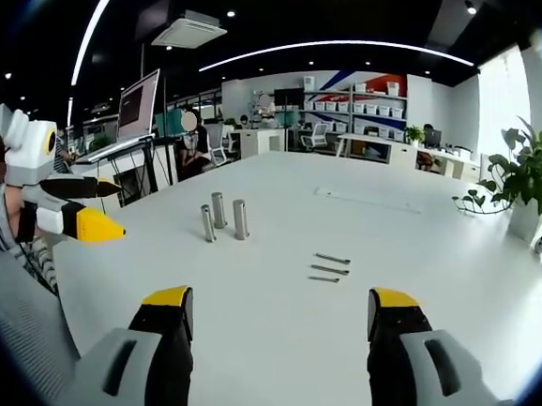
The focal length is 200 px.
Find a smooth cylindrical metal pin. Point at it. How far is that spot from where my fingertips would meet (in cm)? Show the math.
Where the fingertips would meet: at (276, 293), depth ≈ 12.5 cm
Smooth cylindrical metal pin: at (242, 233), depth ≈ 32.2 cm
Forward = object depth − fingertip depth = 32.2 − 12.5 = 19.7 cm
Right of the fingertips ≈ -5.0 cm
Down from the fingertips ≈ -1.1 cm
Straight-line distance = √(forward² + right² + down²) = √(19.7² + (-5.0)² + (-1.1)²) = 20.4 cm
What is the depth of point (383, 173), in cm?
72.2
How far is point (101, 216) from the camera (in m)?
0.125
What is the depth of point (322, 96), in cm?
462.6
